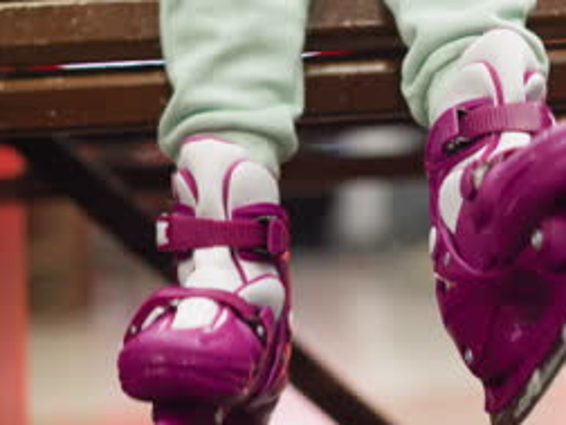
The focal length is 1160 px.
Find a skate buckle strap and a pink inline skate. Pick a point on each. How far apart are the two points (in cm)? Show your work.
Skate buckle strap: pixel (194, 293), depth ≈ 75.5 cm
Pink inline skate: pixel (522, 219), depth ≈ 67.8 cm
Offset across the image ≈ 20.8 cm
Depth offset = 75.5 - 67.8 = 7.7 cm
Total distance = √(offset across the image² + depth offset²) = √(20.8² + 7.7²) = 22.2 cm
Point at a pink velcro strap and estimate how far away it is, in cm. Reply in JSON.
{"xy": [223, 234], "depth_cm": 78.9}
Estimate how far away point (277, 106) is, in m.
0.821
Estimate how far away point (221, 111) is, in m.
0.801
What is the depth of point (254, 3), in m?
0.818
